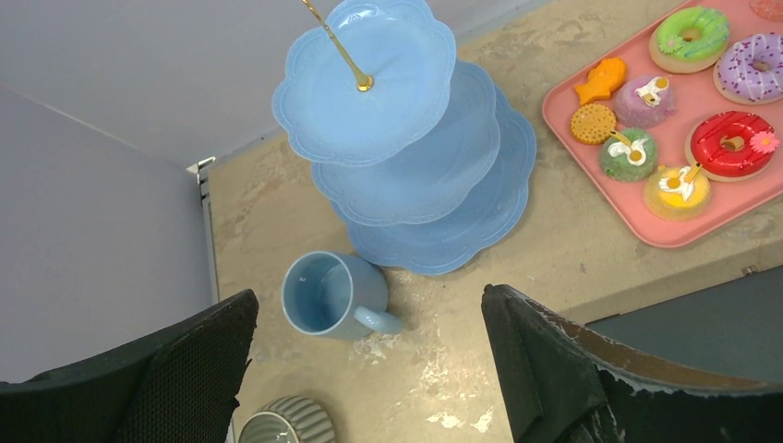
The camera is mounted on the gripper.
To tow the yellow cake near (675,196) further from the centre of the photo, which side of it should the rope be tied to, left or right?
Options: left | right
right
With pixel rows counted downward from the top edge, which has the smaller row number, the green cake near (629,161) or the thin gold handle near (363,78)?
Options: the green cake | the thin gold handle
the thin gold handle
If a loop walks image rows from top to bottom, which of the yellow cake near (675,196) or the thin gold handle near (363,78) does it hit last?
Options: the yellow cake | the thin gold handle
the yellow cake
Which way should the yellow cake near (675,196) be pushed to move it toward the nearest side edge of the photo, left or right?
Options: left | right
right
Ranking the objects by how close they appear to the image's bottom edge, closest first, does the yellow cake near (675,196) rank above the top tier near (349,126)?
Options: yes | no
yes
